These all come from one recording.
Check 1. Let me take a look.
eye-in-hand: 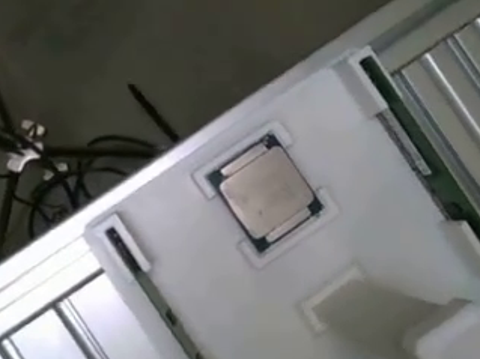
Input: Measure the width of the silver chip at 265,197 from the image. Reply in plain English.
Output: From the image, the width of the silver chip at 265,197 is estimated at 1.7 inches.
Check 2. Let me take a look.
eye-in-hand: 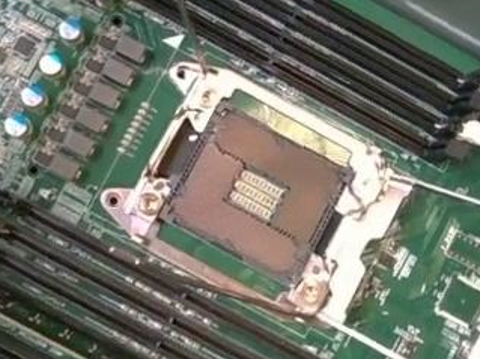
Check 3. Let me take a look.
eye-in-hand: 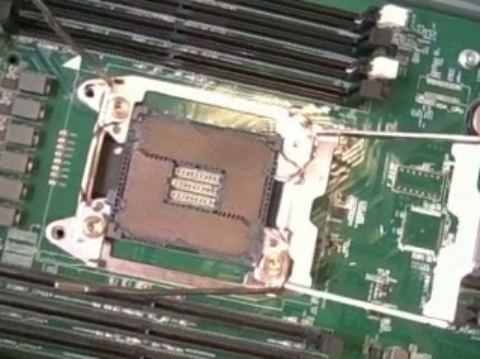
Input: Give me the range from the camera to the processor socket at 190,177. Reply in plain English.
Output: The distance from the camera to the processor socket at 190,177 is 9.1 inches.
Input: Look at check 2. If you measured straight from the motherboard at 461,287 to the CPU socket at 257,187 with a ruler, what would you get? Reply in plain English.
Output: As the crow flies, the motherboard at 461,287 to the CPU socket at 257,187 is 3.6 inches.
